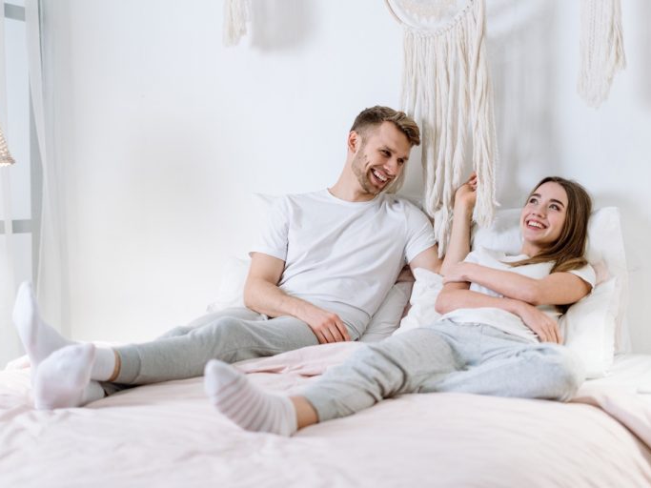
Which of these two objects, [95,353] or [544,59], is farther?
[544,59]

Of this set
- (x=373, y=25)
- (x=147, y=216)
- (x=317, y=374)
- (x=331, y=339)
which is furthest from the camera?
(x=147, y=216)

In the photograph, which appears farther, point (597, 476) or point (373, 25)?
point (373, 25)

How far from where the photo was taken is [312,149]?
2.54m

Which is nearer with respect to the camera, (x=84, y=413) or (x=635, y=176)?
(x=84, y=413)

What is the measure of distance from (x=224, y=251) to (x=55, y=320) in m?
0.76

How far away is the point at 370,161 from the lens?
7.07 feet

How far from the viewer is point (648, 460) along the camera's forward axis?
4.45 feet

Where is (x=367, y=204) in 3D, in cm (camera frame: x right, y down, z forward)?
(12, -11, 220)

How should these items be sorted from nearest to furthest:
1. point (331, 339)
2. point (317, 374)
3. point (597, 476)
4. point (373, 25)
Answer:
point (597, 476)
point (317, 374)
point (331, 339)
point (373, 25)

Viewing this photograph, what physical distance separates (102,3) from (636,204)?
215 centimetres

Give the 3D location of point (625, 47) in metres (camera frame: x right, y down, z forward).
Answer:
(0.76, -0.50, 1.92)

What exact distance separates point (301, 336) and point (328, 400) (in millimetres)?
621

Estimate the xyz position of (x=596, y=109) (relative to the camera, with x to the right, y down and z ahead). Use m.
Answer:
(0.69, -0.34, 1.92)

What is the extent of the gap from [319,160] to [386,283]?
0.59 metres

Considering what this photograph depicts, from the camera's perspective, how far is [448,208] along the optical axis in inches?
81.5

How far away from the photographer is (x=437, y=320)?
1.78 metres

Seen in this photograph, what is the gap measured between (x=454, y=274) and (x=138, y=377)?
30.8 inches

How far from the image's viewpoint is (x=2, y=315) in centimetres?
275

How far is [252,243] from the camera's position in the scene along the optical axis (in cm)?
269

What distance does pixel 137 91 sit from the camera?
292 centimetres

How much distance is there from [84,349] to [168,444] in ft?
0.91

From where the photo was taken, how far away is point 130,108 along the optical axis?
2.94 metres
